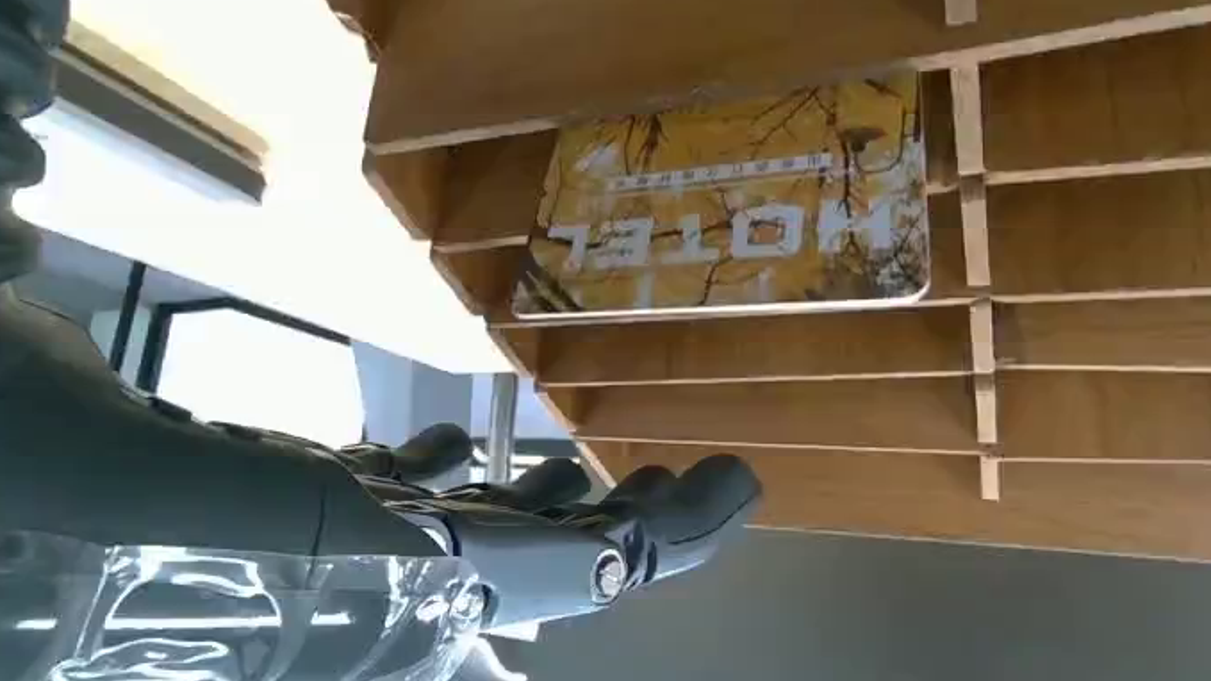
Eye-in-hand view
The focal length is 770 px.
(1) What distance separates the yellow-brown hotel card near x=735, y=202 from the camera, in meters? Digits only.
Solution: 0.100
